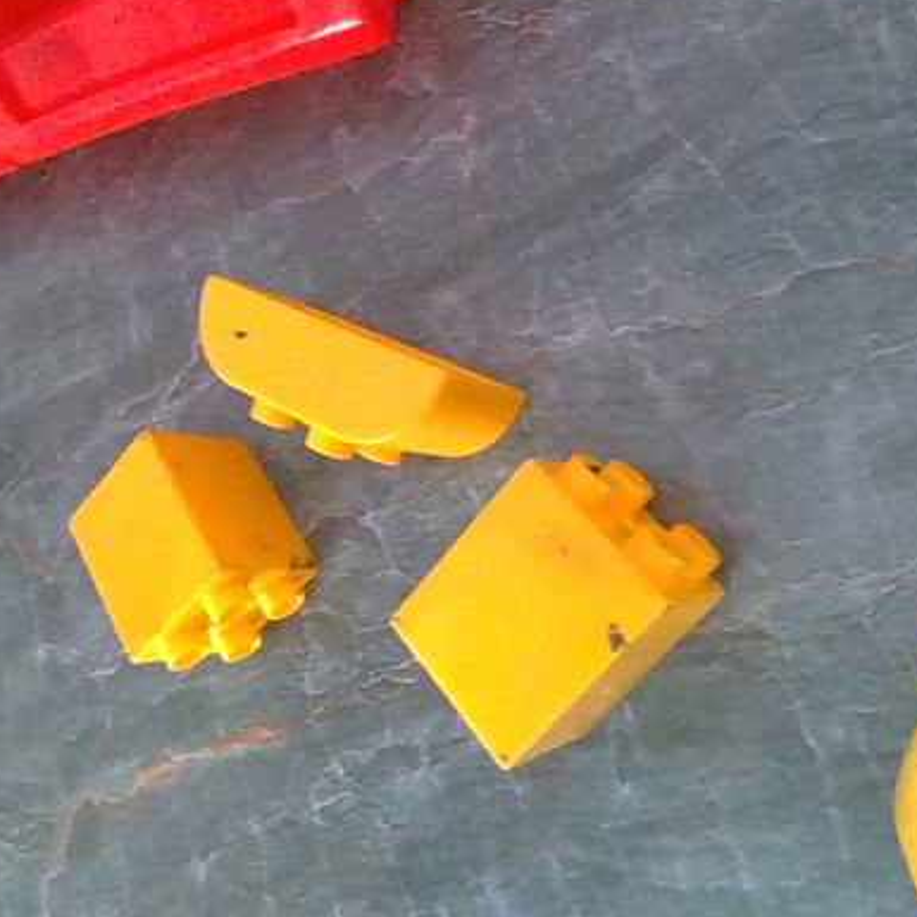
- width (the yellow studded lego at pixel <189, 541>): 43 mm
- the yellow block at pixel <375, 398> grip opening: 25 mm
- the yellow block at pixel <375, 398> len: 62 mm
